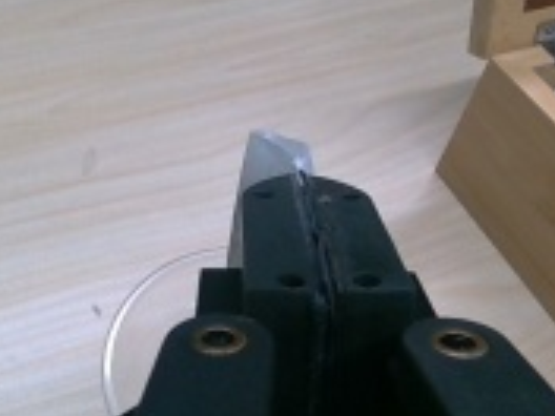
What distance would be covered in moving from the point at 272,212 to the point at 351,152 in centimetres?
25.2

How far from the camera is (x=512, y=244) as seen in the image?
31.8cm

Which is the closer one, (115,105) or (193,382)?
(193,382)

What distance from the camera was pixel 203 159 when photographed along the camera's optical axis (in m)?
0.34

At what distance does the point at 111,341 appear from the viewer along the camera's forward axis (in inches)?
10.62

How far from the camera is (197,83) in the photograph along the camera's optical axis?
373mm

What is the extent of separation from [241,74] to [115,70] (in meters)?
0.07

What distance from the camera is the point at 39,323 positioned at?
27.2cm

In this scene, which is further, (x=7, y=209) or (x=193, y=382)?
(x=7, y=209)

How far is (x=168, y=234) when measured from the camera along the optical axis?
1.008ft

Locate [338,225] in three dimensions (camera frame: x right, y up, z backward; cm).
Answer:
(0.9, -0.3, -10.2)

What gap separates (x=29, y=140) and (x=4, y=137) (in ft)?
0.04

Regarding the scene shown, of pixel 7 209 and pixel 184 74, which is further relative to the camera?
pixel 184 74

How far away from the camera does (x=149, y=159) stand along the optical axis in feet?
1.09

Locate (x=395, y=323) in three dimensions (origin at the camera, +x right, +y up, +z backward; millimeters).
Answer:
(14, -14, -83)

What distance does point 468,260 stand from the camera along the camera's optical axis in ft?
1.06

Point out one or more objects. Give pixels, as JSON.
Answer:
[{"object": "tea bag", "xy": [269, 159]}]

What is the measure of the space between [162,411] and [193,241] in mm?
246
